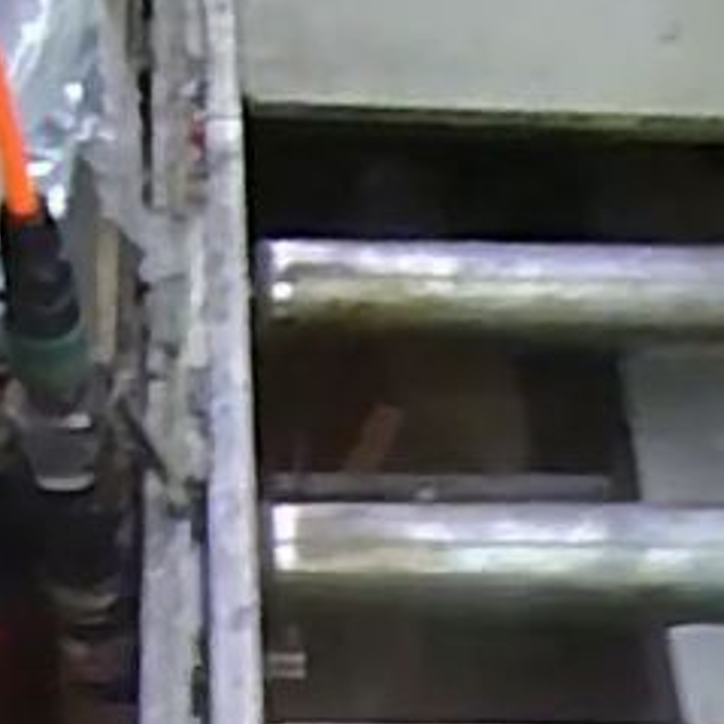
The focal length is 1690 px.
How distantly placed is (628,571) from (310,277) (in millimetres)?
191

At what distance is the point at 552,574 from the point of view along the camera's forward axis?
0.67m

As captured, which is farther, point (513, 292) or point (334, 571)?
point (513, 292)

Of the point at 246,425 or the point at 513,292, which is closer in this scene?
the point at 246,425

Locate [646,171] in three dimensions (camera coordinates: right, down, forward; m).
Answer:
(0.150, -0.100, 0.926)

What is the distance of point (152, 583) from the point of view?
604mm

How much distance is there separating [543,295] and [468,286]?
35 millimetres

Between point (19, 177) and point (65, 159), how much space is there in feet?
0.74

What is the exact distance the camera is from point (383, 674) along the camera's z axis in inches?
29.86

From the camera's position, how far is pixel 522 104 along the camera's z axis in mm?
818

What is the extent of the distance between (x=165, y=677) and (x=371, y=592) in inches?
4.08

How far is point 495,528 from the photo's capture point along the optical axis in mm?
667

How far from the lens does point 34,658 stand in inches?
36.73

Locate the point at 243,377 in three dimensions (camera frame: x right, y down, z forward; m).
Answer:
(-0.047, 0.006, 0.675)

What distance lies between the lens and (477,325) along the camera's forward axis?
773mm

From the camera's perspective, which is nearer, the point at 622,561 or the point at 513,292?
the point at 622,561

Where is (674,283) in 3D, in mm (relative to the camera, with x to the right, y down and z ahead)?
(139, -34, 774)

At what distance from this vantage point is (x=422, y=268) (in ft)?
2.48

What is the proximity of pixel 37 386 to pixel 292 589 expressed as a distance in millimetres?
159

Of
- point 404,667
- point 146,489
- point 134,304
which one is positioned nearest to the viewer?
point 146,489

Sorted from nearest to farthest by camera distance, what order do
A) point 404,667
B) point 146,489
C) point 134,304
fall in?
1. point 146,489
2. point 134,304
3. point 404,667

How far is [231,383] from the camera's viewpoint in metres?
0.67

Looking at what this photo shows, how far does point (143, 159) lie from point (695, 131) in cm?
27.8
